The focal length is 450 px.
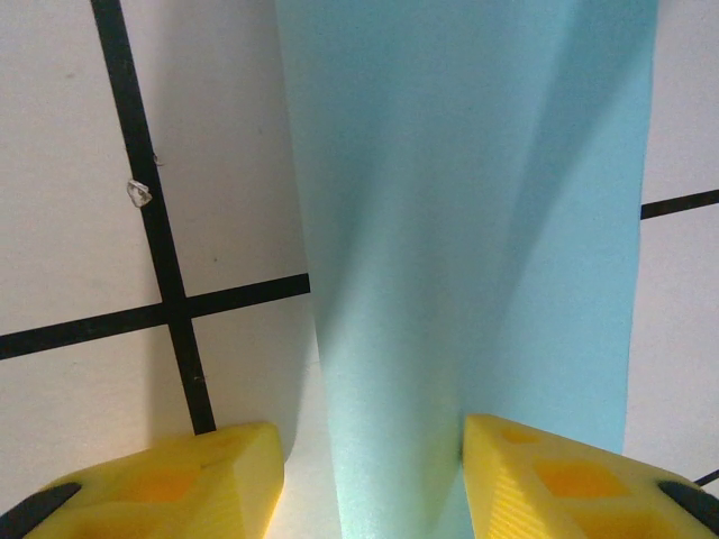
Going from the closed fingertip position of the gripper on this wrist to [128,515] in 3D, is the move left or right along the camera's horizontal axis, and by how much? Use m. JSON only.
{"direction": "left", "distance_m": 0.032}

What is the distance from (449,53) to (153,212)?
6.2cm

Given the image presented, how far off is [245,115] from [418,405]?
70mm

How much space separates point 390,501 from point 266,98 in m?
0.090

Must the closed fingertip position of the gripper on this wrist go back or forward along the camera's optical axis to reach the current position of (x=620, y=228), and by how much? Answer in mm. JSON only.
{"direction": "forward", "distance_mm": 19}

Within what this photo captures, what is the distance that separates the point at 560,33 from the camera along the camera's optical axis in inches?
3.67

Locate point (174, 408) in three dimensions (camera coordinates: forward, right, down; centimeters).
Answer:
(8.2, -3.4, 2.5)

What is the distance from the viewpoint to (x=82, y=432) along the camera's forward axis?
3.03 inches

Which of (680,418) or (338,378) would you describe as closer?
(338,378)

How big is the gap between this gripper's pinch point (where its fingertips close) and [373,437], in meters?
0.004

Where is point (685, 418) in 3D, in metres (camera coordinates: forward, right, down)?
(0.141, 0.106, 0.047)

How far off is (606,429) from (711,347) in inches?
1.81

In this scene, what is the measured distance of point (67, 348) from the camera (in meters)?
0.073

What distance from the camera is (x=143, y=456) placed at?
2.87 inches

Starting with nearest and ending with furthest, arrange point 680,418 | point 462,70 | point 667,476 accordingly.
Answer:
point 667,476 → point 462,70 → point 680,418

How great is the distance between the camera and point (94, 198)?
70mm

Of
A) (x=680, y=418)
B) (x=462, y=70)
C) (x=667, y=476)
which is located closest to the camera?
(x=667, y=476)

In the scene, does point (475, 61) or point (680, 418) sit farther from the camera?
point (680, 418)

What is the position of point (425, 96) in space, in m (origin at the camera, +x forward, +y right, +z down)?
(0.084, 0.013, -0.033)

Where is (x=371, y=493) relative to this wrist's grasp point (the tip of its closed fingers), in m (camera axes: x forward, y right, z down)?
(0.007, 0.002, 0.016)

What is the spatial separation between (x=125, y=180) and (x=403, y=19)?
56 millimetres

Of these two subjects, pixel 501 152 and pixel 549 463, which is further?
pixel 501 152

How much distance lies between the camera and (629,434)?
5.23 inches

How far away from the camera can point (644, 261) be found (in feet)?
0.390

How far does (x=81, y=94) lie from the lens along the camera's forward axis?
6.7 cm

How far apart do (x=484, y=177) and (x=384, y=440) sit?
0.061 meters

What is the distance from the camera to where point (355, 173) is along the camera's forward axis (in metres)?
0.083
